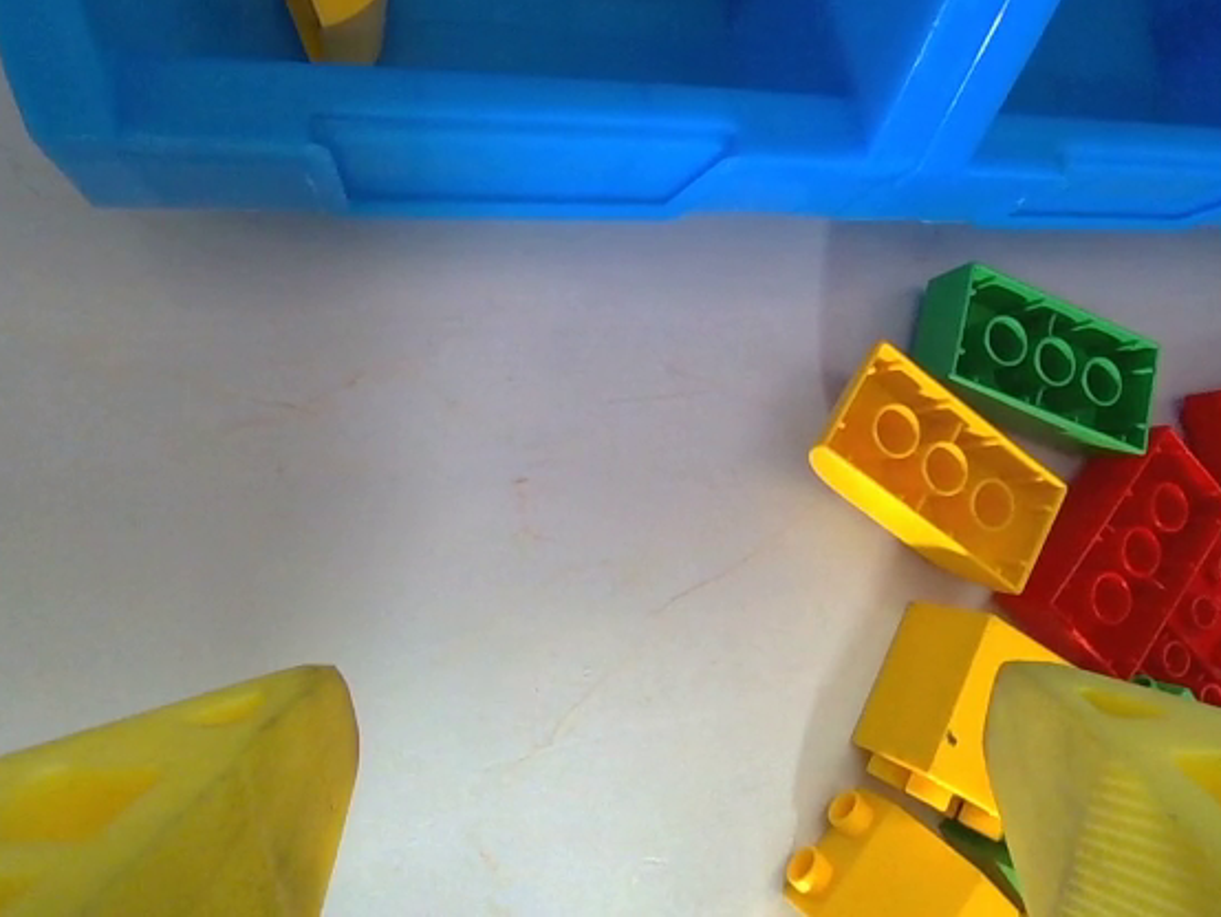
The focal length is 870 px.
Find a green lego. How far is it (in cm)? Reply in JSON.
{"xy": [1034, 360], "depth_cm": 21.8}
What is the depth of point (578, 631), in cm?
19.4
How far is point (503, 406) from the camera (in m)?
0.20
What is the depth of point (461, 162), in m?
0.15
